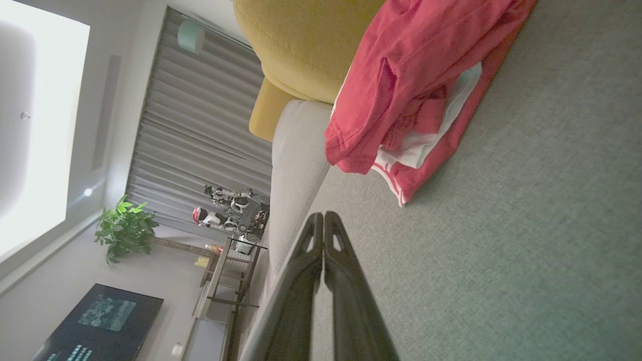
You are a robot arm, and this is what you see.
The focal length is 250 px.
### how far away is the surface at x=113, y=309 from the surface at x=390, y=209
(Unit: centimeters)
Approximately 327.0 cm.

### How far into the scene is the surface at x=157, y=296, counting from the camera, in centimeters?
It's roughly 282.1 cm from the lens.

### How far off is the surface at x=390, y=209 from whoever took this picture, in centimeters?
It's roughly 22.6 cm from the lens.

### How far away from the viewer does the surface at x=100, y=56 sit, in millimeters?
Around 2584 mm.

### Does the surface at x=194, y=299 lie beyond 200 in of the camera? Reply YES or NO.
NO

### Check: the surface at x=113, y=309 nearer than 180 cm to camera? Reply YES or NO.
NO

